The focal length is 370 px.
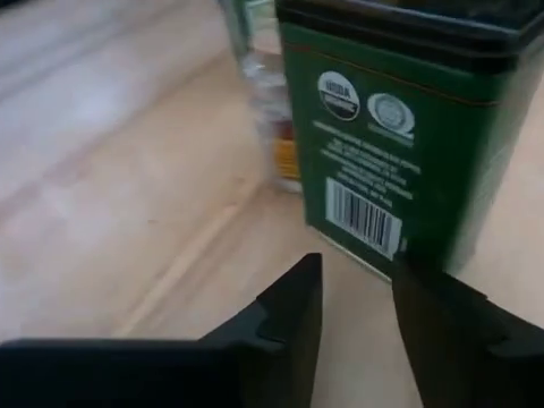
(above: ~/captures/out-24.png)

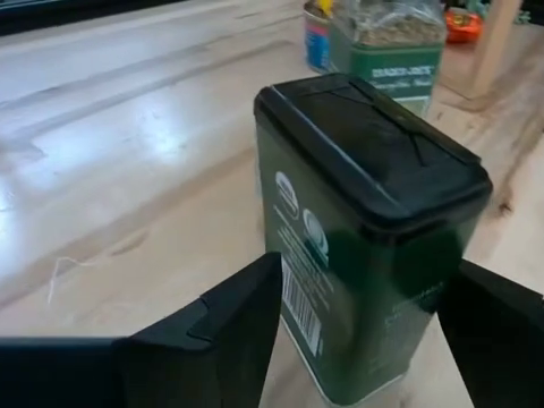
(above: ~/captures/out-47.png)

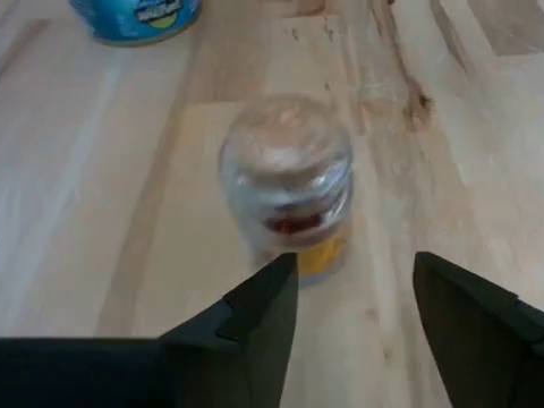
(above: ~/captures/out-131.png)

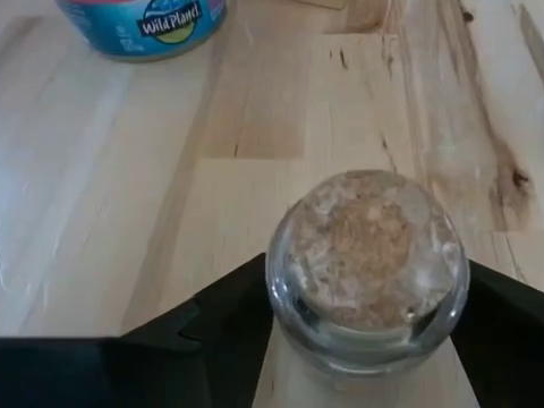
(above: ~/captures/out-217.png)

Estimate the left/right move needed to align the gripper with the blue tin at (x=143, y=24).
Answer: Left by 8.8 cm
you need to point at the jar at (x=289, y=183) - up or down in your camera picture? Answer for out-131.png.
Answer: Up
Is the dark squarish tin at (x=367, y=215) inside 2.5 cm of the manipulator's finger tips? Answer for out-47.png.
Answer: No
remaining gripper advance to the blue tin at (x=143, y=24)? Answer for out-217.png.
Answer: About 8.8 cm
